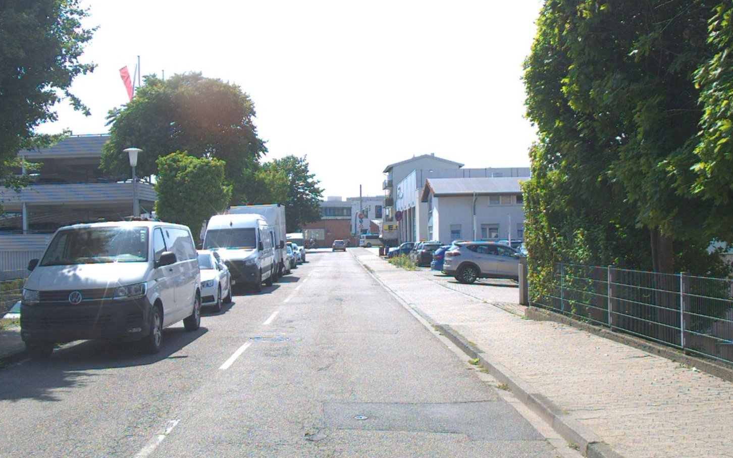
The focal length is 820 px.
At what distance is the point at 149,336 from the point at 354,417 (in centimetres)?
528

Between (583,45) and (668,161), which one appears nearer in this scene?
(668,161)

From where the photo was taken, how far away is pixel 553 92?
45.7ft

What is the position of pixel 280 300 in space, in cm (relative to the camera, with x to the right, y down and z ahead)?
(-244, 192, 2291)

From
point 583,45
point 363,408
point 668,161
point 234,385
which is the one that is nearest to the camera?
point 363,408

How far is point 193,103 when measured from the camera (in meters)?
49.4

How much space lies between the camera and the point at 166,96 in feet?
159

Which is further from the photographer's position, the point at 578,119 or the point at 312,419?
the point at 578,119

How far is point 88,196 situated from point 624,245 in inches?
1844

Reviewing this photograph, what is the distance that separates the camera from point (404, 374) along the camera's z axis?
9808 millimetres

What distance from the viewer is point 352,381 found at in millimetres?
9323

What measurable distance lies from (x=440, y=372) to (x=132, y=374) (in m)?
3.79

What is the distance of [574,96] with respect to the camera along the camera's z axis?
11919 mm

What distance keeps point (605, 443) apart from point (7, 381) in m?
7.24

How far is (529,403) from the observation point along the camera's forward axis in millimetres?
8192

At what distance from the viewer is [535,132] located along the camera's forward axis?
1508 cm

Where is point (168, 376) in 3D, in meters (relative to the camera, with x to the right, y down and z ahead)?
(-2.36, 1.68, 9.65)

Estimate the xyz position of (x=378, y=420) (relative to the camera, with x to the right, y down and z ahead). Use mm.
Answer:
(104, 1637, 7282)

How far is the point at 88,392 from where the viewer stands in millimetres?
8725

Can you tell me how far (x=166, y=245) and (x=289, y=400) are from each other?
604 cm

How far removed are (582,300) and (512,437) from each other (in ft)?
24.4

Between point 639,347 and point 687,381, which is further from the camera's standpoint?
point 639,347

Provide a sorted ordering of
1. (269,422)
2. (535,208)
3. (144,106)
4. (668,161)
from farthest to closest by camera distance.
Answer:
(144,106) → (535,208) → (668,161) → (269,422)
